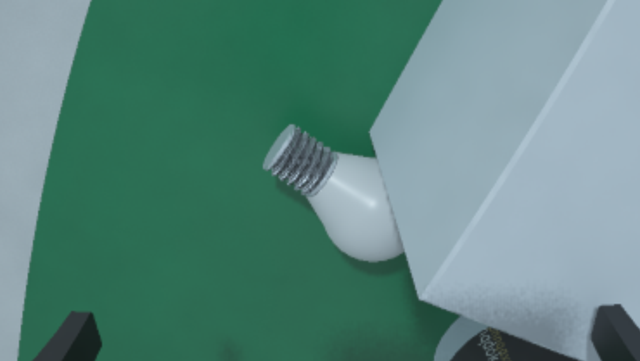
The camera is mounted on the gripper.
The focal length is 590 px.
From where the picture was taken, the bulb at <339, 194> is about 17.3 cm away.
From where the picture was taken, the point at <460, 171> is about 11.3 cm away.
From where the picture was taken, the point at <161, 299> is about 21.9 cm away.
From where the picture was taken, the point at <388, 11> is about 17.8 cm away.
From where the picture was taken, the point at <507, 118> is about 10.3 cm away.
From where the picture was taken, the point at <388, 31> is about 18.0 cm away.
